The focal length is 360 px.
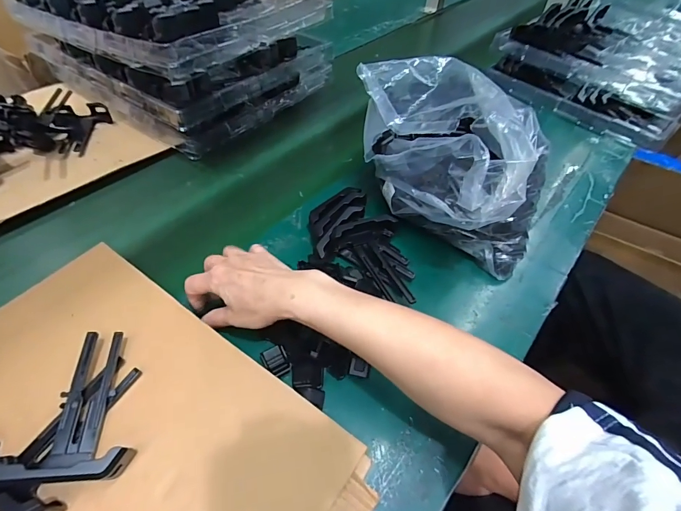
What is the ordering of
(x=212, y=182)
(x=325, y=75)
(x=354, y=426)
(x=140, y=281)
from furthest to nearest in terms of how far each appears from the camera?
(x=325, y=75)
(x=212, y=182)
(x=140, y=281)
(x=354, y=426)

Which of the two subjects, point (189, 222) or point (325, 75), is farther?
point (325, 75)

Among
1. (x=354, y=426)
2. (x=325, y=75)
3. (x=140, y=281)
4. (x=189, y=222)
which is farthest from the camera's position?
(x=325, y=75)

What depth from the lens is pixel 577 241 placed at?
0.50 meters

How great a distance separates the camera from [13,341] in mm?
343

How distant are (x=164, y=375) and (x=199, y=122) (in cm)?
40.9

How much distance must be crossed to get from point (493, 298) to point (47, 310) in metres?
0.49

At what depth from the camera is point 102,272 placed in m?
0.39

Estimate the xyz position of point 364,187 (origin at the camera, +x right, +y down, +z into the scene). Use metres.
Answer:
(0.036, -0.103, 0.550)

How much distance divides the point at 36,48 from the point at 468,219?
0.88 meters

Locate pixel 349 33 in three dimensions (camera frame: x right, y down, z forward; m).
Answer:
(0.025, -0.596, 0.978)

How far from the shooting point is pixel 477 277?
1.543ft

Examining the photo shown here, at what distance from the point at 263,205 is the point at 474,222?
0.30 m

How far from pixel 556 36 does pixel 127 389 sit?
94.2 cm

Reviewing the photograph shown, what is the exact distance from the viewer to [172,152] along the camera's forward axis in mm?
611

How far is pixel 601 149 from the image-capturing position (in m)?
0.65

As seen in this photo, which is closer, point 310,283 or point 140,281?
point 310,283

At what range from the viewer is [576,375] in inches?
29.41

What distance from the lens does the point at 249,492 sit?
28.2cm

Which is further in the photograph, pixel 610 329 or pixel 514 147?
pixel 610 329

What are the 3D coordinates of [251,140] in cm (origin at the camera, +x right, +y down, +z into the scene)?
(-15.9, -20.6, 65.0)

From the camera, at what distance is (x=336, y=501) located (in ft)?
0.93

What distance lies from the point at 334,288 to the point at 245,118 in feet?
1.51
